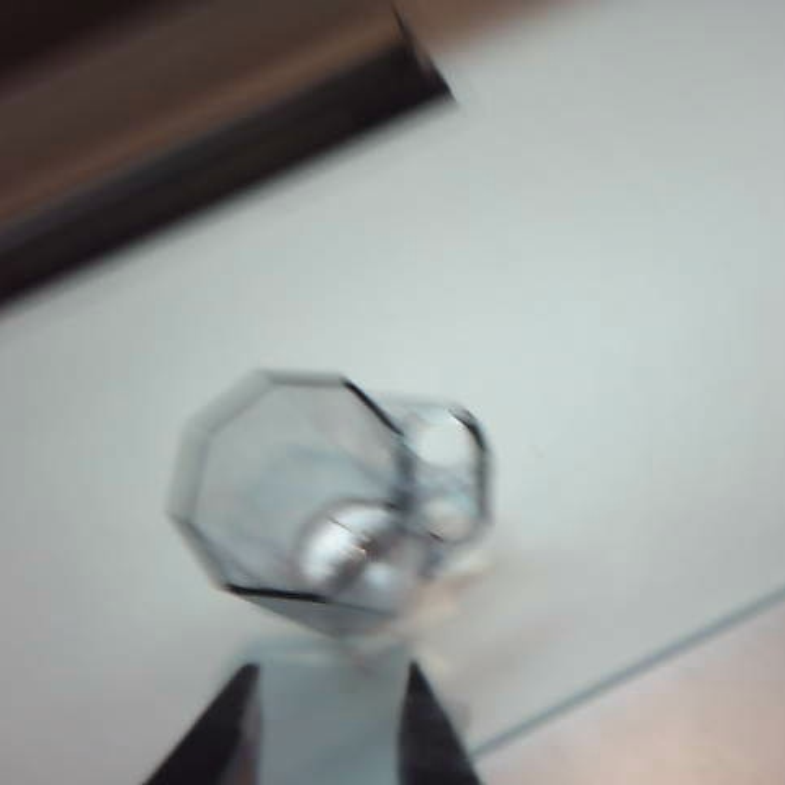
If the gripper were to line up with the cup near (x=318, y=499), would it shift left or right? left
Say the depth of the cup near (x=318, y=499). 35.5 centimeters
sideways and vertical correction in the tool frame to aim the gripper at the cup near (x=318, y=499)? 3.4 centimeters left, then 13.7 centimeters down
